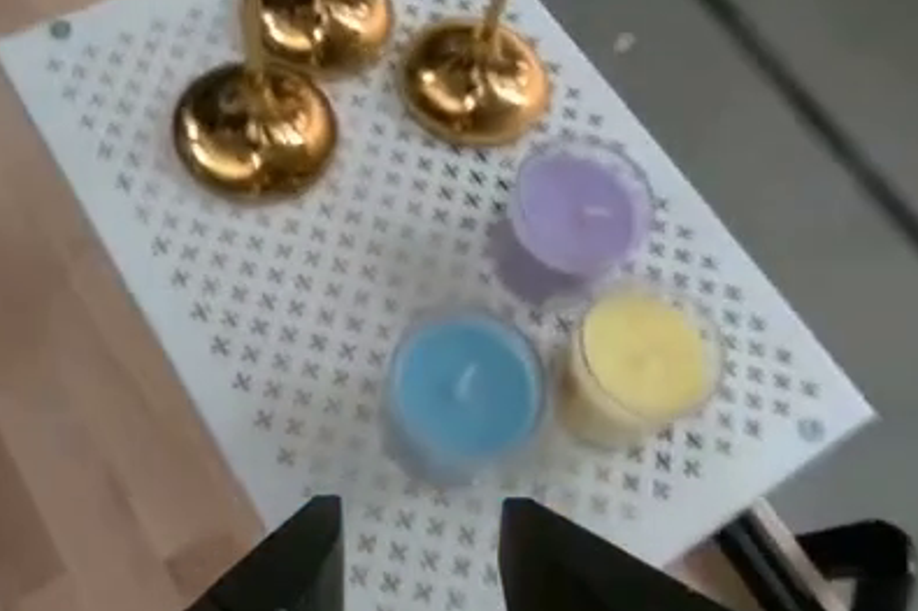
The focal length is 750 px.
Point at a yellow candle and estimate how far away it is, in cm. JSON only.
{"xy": [640, 361], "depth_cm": 25.1}
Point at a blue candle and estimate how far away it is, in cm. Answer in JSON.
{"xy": [465, 386], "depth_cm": 24.5}
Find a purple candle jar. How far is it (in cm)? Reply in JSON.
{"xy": [572, 231], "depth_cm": 27.2}
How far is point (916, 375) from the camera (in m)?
1.486
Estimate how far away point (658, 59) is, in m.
1.684
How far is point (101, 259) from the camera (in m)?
0.454
